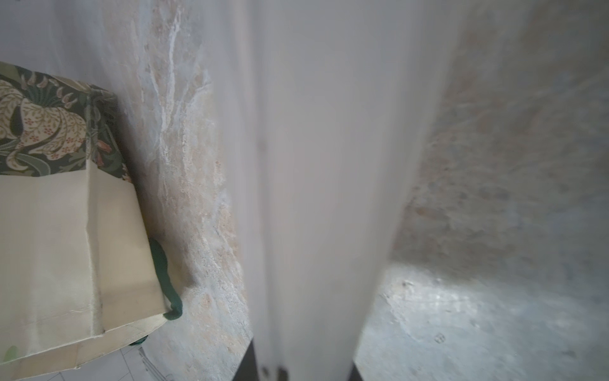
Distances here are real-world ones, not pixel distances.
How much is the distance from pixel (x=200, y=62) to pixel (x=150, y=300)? 0.223 m
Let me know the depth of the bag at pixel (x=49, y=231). 0.188 m
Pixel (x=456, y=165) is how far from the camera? 0.080 m
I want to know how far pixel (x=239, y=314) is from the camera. 0.217 m
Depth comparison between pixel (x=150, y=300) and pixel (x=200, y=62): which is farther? pixel (x=150, y=300)
